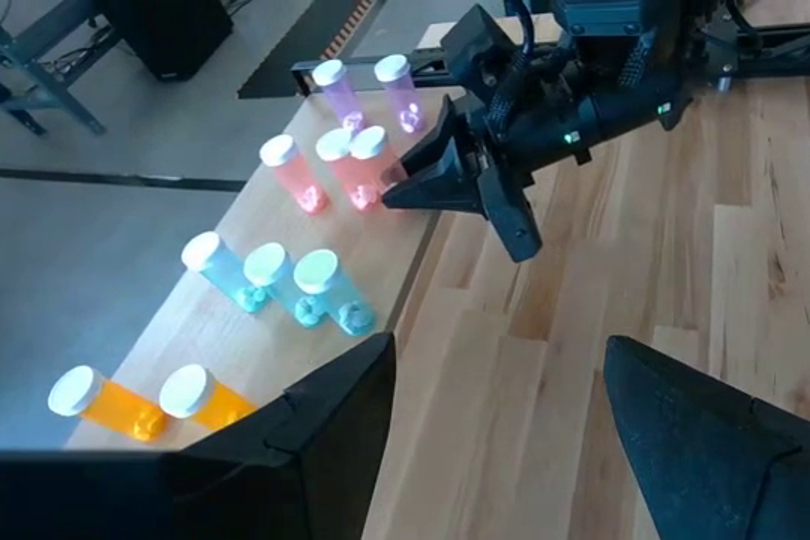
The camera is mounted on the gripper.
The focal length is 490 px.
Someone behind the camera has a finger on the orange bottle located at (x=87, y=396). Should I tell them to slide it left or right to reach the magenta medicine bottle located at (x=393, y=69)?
right
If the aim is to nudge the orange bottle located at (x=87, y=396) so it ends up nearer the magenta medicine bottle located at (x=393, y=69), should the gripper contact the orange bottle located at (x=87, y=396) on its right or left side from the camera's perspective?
left
